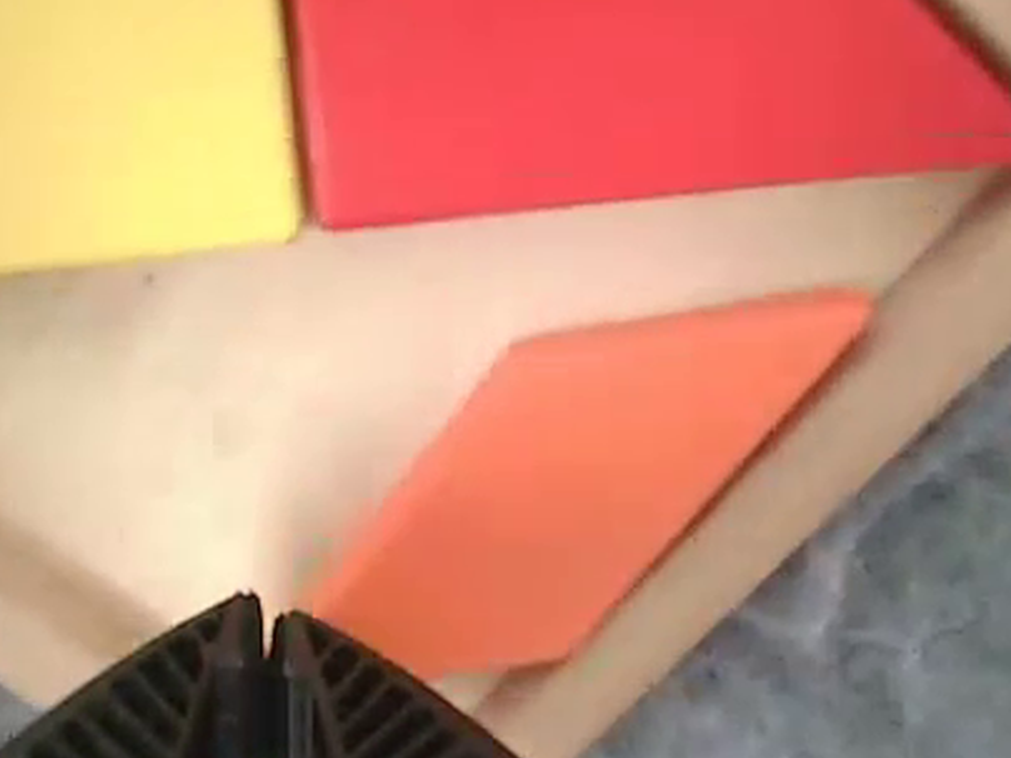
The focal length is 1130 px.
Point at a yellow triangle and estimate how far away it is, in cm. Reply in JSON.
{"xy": [11, 83], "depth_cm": 10.4}
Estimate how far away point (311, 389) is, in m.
0.12
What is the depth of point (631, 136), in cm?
10.6
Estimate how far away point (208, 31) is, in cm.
10.2
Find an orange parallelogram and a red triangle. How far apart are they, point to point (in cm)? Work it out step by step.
Orange parallelogram: at (584, 471), depth ≈ 12.0 cm
Red triangle: at (609, 33), depth ≈ 10.3 cm
Difference across the image ≈ 4.0 cm
Depth difference = 12.0 - 10.3 = 1.7 cm
Distance = √(difference across the image² + depth difference²) = √(4.0² + 1.7²) = 4.3 cm
